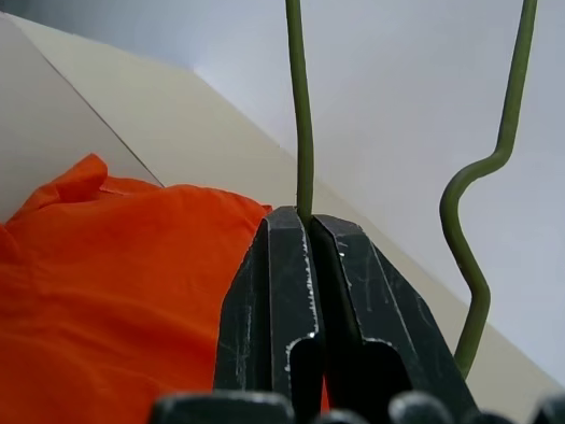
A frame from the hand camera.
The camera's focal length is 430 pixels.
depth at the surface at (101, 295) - 23.2 centimetres
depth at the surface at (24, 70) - 44.9 centimetres
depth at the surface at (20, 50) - 48.3 centimetres
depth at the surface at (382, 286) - 6.7 centimetres
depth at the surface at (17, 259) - 22.3 centimetres
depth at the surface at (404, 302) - 6.5 centimetres
